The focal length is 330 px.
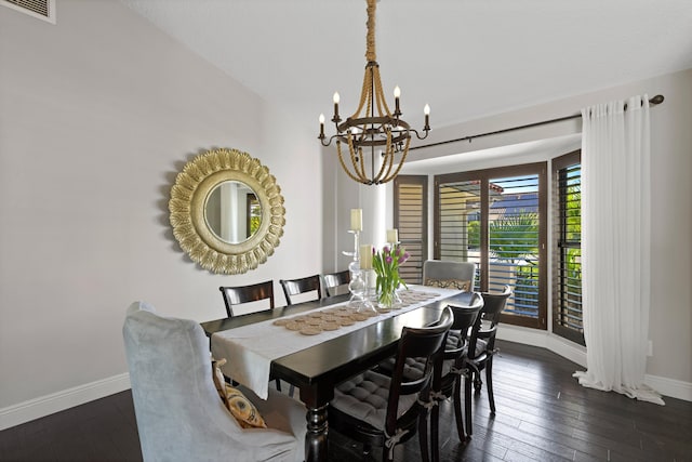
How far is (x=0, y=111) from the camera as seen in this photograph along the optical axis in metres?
2.19

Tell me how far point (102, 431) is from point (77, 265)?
1.18m

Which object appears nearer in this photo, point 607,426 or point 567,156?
point 607,426

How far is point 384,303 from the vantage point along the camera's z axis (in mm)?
2297

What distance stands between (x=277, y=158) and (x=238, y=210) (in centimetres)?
83

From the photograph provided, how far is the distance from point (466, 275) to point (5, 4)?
407 cm

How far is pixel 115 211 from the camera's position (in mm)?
2688

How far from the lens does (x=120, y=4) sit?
272 centimetres

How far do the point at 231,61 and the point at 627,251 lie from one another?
385cm

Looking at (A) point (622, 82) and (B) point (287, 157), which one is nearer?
(A) point (622, 82)

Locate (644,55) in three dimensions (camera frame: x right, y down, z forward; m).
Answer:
(2.24, -1.31, 2.50)

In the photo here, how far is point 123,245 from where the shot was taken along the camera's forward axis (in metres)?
2.73

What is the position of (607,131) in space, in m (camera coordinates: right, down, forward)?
(2.17, -0.83, 2.78)

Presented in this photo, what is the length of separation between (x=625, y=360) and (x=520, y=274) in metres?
1.37

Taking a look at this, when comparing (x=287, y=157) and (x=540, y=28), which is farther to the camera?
(x=287, y=157)

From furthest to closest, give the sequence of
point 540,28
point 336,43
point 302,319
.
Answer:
point 336,43 → point 540,28 → point 302,319

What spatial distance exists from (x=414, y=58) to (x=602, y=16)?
4.24ft

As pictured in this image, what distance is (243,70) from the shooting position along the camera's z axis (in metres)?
3.34

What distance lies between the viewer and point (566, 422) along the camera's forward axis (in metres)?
2.22

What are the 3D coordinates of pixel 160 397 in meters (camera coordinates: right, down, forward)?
(-0.66, 0.59, 1.19)

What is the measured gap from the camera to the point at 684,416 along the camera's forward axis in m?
2.32

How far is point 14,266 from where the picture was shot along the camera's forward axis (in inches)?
88.4

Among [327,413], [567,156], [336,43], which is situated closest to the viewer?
[327,413]
